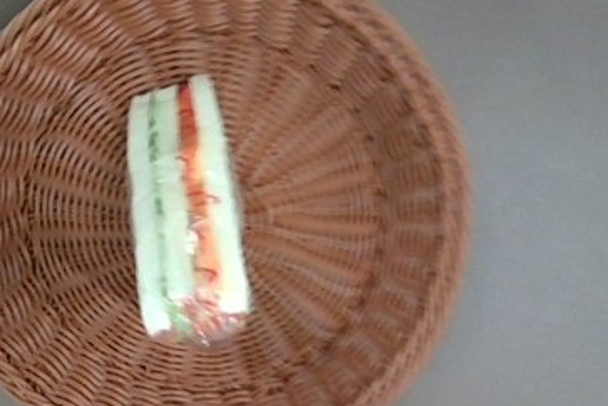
Q1. Smaller in real life: the basket located at x=29, y=361 or the sandwich?
[a] the basket
[b] the sandwich
A1. b

Q2. which way does the basket located at x=29, y=361 need to move to get to the sandwich? left or right?
[a] right
[b] left
A2. a

Q3. Which way does the sandwich have to go in the picture to reach the basket located at x=29, y=361? Up or down?
[a] down
[b] up
A3. a

